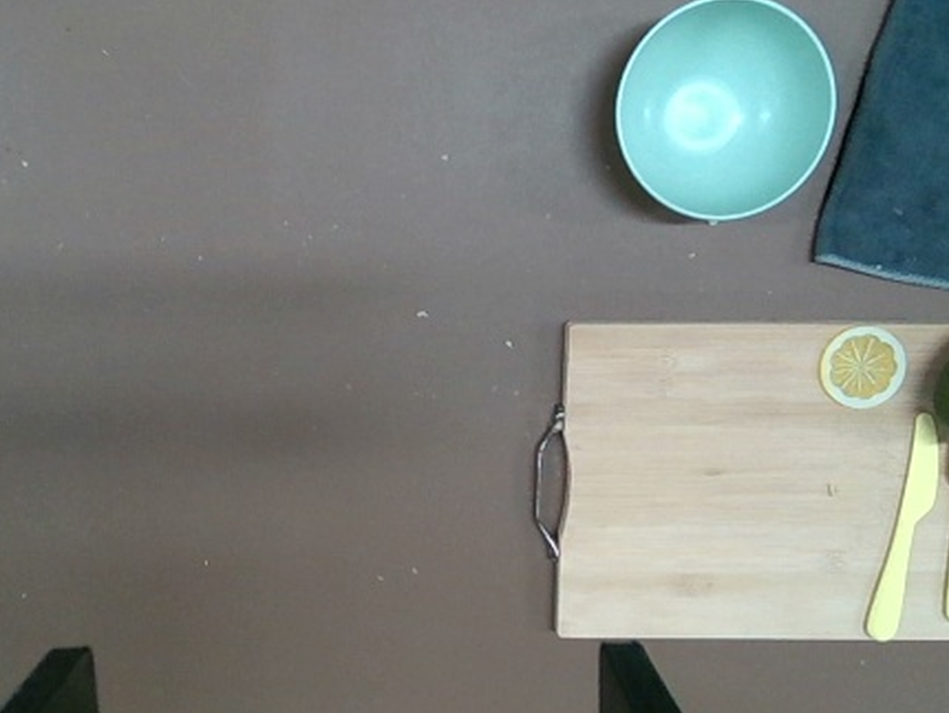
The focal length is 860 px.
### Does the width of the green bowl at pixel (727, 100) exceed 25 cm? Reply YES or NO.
NO

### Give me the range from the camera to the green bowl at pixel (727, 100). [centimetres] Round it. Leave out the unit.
55

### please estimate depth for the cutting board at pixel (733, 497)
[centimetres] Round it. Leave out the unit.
61

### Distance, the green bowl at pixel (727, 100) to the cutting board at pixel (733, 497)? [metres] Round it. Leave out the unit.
0.27

